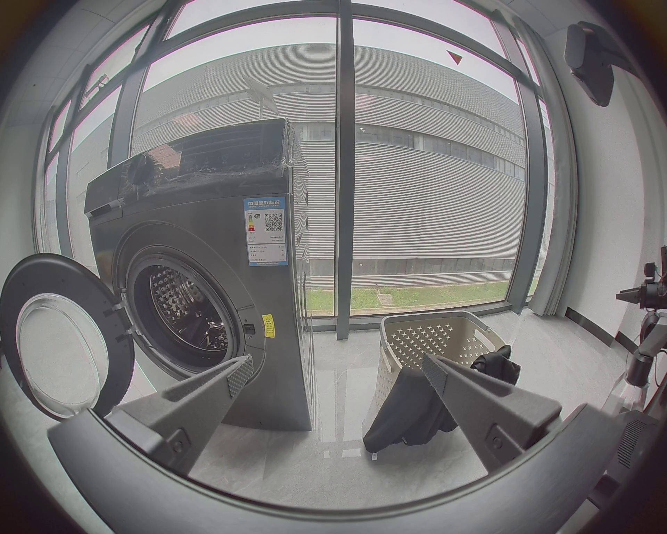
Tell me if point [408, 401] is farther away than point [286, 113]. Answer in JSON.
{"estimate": false}
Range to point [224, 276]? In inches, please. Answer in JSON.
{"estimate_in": 11.8}
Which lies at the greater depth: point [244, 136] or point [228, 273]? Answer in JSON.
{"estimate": "point [228, 273]"}
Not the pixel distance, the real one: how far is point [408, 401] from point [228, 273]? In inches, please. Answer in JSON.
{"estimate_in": 19.0}
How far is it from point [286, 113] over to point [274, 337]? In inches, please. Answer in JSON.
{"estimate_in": 39.4}
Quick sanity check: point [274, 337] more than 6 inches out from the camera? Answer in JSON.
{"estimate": true}
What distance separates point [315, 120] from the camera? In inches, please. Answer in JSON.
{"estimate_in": 29.4}
